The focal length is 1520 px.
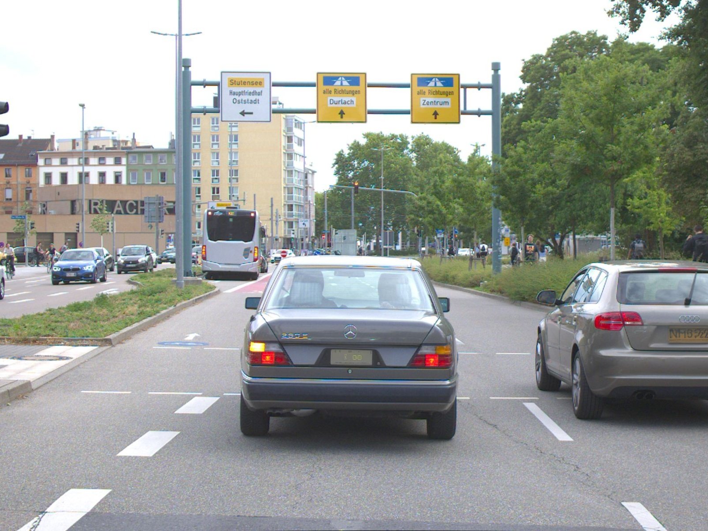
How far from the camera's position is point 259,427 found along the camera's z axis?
11362 millimetres

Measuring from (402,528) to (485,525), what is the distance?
51 cm

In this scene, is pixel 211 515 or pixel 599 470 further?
pixel 599 470

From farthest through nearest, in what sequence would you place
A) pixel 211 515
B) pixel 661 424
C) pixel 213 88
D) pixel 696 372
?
1. pixel 213 88
2. pixel 661 424
3. pixel 696 372
4. pixel 211 515

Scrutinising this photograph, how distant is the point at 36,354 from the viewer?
1873cm

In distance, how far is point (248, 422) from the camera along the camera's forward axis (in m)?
12.7

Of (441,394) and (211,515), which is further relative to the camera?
(441,394)

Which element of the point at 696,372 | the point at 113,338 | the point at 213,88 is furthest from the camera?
the point at 213,88

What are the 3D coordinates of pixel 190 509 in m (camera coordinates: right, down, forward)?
(-0.93, 1.38, 8.64)

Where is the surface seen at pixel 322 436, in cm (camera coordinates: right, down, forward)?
(-25, 133, 1185)

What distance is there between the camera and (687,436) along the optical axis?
12.6m

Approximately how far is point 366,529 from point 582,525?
124cm

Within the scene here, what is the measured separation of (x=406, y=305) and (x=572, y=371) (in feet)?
13.4

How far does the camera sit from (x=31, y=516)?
8311 mm

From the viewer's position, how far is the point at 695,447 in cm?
1192

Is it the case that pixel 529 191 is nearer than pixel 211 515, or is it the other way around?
pixel 211 515

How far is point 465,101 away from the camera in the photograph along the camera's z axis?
172 ft

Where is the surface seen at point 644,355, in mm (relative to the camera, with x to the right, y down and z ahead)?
(2409, 746, 12550)

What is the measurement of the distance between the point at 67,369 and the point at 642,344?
7160 millimetres

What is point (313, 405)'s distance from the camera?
10570 mm

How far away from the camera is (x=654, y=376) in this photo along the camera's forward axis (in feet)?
41.0

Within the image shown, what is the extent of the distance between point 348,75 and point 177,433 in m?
40.9

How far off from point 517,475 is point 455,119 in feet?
140
